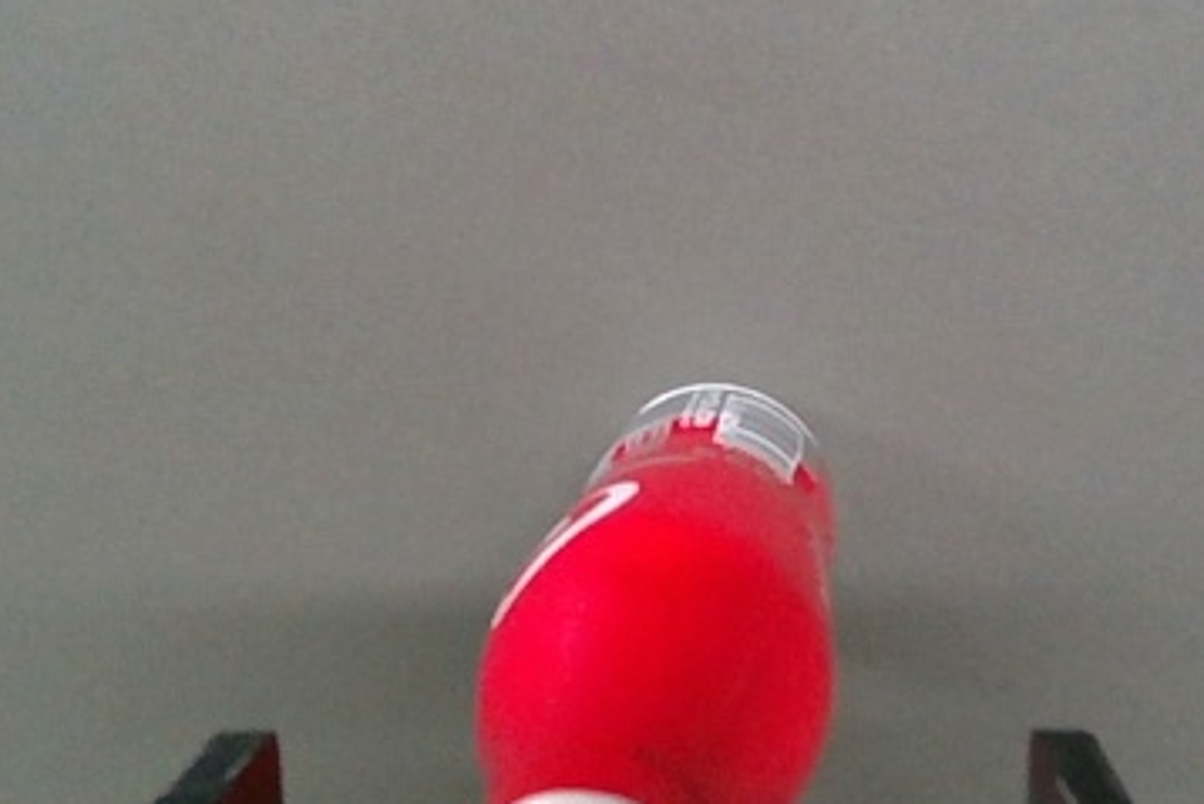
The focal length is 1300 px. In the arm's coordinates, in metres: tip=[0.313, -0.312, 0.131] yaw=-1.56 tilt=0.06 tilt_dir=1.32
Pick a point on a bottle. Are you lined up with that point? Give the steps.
Bottle: pixel (637, 795)
Going straight down, the gripper lands at: (640, 756)
Gap right in the image ≈ 0.003 m
Gap up in the image ≈ 0.008 m, ignoring height (the point only appears below the landing spot because of the viewpoint)
Image right, in the arm's axes = (cos(yaw), sin(yaw)) = (cos(-1.56), sin(-1.56)) = (0.011, -1.000)
Image up, in the arm's axes = (-sin(yaw), cos(yaw)) = (1.000, 0.011)
Move = gap right × image right + gap up × image up = 0.003 × (0.011, -1.000) + 0.008 × (1.000, 0.011) = (0.008, -0.003) m
New position = tip + move = (0.313, -0.312) + (0.008, -0.003) = (0.321, -0.315) m
Length of the move = √(0.008² + (-0.003)²) = 0.009 m
Lined up (within 0.02 m)? 0.009 < 0.02, so yes
